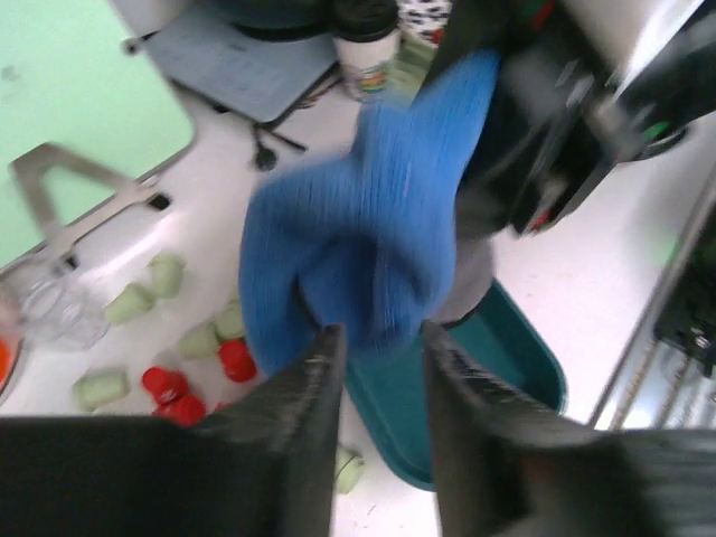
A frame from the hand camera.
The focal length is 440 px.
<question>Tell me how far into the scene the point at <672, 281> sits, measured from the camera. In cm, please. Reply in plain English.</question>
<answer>Measured from the camera, the point at <672, 281> is 43.9 cm away.</answer>
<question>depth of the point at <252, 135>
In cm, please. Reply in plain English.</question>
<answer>The point at <252, 135> lies at roughly 59.7 cm from the camera.</answer>
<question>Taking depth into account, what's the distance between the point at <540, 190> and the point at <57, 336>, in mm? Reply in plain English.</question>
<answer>A string stretched from the point at <540, 190> to the point at <57, 336> would measure 467 mm.</answer>
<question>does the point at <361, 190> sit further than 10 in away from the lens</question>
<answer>Nope.</answer>
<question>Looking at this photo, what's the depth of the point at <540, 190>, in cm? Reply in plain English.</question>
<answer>The point at <540, 190> is at a depth of 16.5 cm.</answer>
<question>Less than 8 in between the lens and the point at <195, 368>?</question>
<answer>Nope.</answer>
